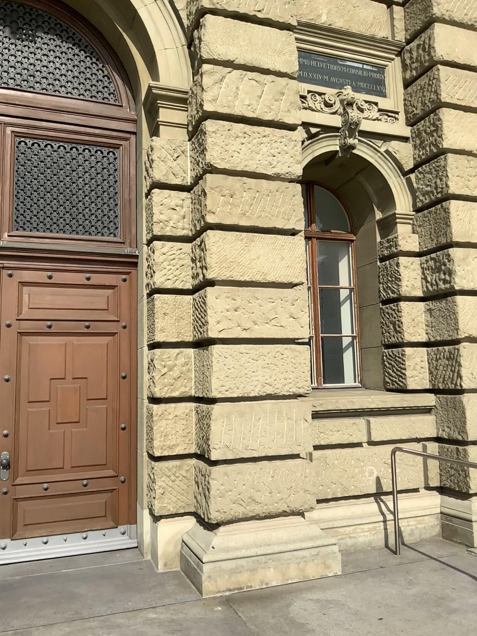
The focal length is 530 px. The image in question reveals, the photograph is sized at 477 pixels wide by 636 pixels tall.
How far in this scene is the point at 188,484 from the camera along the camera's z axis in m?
4.70

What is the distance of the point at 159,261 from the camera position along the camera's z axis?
4961 mm

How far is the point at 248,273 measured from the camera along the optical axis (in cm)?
470

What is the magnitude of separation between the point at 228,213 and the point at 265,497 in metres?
2.49

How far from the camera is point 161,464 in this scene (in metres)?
4.70

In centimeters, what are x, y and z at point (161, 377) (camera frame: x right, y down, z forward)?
(-70, 61, 487)

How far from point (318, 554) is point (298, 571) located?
225 millimetres

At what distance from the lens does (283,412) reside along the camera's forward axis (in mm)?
4629

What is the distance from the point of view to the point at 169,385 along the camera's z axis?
4.86 meters

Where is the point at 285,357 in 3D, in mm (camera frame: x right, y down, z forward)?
(427, 413, 4688)

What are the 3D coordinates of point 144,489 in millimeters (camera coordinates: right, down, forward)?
(-839, 1603, 4758)

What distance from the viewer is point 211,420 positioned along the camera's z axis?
4500 mm

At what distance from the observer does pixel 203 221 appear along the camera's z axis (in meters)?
4.70

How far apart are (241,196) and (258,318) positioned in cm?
112

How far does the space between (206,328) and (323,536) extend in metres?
2.05

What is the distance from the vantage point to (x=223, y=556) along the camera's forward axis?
13.5 feet
